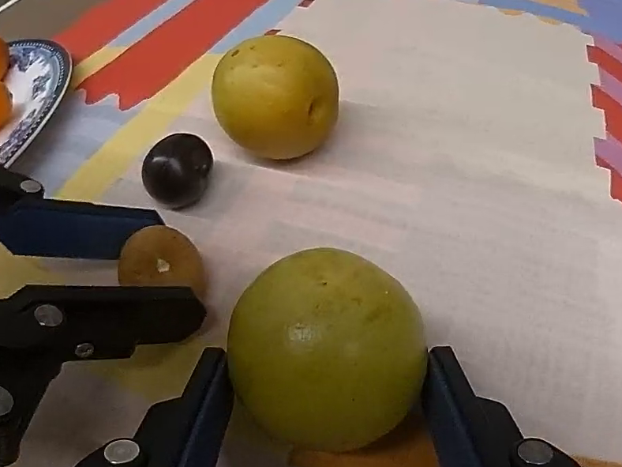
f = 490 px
For my lab report, what is the width of the large yellow-green fruit @ [326, 338]? Round it. Tell me briefly.
=> Approximately 4 cm.
Tell me the distance from the camera to the blue-and-white plate @ [36, 77]. Round it. Tell me briefly.
=> Maybe 25 cm.
Please estimate how far the blue-and-white plate @ [36, 77] lies from the large yellow-green fruit @ [326, 338]. Round it. Tell me briefly.
=> Roughly 26 cm in a straight line.
Depth estimate for the large yellow-green fruit @ [326, 338], please. Round it. Answer in a sentence.
=> It's about 9 cm away.
